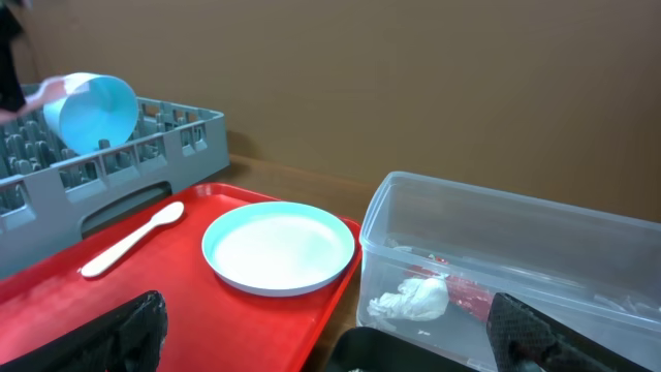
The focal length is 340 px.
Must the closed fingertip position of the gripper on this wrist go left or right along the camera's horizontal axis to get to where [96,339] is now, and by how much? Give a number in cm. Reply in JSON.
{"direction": "left", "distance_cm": 4.7}

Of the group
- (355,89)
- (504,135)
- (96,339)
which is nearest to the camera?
(96,339)

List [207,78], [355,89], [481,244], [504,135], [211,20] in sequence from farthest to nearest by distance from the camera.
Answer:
[207,78], [211,20], [355,89], [504,135], [481,244]

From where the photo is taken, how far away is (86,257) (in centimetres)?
37.5

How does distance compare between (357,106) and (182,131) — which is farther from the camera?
(357,106)

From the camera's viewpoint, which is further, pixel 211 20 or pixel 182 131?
pixel 211 20

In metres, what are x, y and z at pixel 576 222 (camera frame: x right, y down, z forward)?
(0.281, 0.043, 0.373)

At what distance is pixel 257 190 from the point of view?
57.3 cm

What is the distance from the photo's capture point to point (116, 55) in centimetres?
73.4

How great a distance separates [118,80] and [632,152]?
0.73 metres

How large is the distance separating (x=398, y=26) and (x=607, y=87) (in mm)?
299

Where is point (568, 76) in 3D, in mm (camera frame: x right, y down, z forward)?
(333, -149, 459)

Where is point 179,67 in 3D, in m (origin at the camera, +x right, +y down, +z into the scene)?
(-0.305, -0.241, 0.686)

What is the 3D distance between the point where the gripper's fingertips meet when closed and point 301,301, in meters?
0.27

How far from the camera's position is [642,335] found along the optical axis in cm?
22.6

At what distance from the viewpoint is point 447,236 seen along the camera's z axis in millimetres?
428

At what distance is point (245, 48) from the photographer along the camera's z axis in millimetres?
616

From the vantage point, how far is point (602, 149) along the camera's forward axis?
47.8 centimetres

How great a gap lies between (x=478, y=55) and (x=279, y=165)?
0.40 m

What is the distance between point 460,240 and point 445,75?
25.5cm

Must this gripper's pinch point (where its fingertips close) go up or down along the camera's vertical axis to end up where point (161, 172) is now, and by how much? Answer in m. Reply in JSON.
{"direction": "up", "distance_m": 0.054}

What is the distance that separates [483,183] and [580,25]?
250 millimetres

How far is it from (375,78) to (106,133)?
42.1 centimetres

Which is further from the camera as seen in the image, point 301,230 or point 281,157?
point 281,157

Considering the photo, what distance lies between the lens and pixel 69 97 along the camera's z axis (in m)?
0.41

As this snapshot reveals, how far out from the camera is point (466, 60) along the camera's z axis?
496mm

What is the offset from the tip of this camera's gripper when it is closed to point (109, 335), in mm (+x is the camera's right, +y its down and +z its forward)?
(-46, -3, -24)
